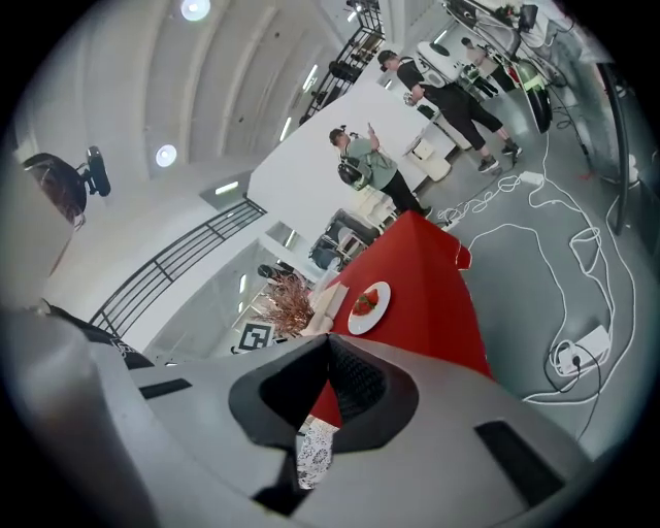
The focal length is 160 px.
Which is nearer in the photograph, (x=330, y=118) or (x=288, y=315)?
(x=288, y=315)

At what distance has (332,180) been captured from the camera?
3188mm

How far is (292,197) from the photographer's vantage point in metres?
3.800

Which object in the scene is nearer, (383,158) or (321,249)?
(383,158)

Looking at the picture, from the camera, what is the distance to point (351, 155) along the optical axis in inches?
64.28

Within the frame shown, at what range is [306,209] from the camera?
3.864 m

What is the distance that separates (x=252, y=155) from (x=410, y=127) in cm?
655.0

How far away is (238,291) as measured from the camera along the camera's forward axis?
15.107ft

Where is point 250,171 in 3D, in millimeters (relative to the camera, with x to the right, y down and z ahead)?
(-3157, -3528, 5215)

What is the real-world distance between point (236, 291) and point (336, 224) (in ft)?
12.444

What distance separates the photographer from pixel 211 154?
4228mm

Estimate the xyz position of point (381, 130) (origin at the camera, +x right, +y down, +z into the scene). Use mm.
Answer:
(901, -2349, 2229)

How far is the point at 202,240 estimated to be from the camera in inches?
122.10

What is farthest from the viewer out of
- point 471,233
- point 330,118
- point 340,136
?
point 330,118

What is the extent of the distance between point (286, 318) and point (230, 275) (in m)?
4.032

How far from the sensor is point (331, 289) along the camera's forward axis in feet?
2.197

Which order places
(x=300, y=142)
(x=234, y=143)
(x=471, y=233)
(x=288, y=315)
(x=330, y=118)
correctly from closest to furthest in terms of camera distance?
(x=288, y=315)
(x=471, y=233)
(x=330, y=118)
(x=300, y=142)
(x=234, y=143)

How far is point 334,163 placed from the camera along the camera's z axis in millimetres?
2953

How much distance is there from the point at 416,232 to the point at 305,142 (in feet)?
11.770

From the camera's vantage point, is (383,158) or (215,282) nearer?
(383,158)

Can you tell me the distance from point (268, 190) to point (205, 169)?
2.829 metres

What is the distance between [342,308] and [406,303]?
0.306 metres

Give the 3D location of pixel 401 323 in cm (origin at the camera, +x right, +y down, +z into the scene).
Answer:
(13.0, 11.3, 26.0)
